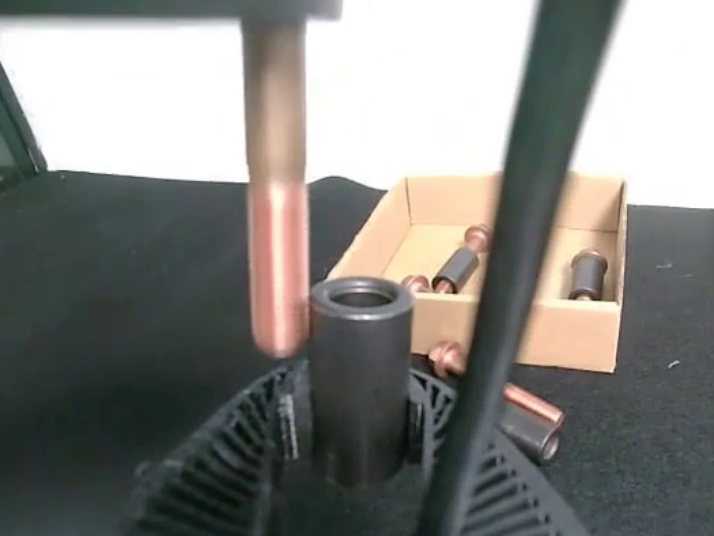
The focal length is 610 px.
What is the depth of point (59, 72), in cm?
57.5
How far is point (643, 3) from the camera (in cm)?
35.6
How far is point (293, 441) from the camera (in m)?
0.115
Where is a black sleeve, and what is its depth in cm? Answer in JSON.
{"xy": [359, 370], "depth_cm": 10.7}
